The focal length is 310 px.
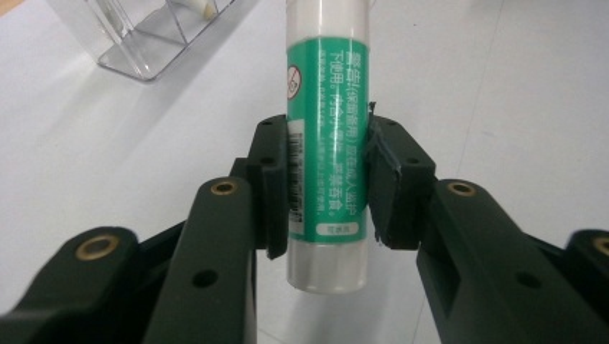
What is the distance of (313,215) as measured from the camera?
96mm

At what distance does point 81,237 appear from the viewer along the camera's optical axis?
6.1cm

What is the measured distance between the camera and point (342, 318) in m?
0.134

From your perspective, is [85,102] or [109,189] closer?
[109,189]

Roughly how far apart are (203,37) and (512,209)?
23.5 centimetres

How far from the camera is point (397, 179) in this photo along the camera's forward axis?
0.078 metres

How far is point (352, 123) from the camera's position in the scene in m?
0.095

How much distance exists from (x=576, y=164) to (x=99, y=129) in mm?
279

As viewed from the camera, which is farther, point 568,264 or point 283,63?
point 283,63

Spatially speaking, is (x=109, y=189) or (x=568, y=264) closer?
(x=568, y=264)

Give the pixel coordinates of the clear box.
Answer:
(154, 35)

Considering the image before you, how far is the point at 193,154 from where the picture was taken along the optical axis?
0.184m

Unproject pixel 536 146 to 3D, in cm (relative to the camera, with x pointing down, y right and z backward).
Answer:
(-1.4, 12.8, -17.1)

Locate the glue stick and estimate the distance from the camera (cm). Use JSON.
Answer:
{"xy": [326, 136], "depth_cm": 9.4}

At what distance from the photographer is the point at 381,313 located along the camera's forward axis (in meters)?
0.134

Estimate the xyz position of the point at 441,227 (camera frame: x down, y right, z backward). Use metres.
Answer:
(0.013, 0.032, -0.072)

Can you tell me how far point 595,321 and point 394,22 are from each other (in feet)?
0.770

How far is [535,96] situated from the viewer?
0.621 feet
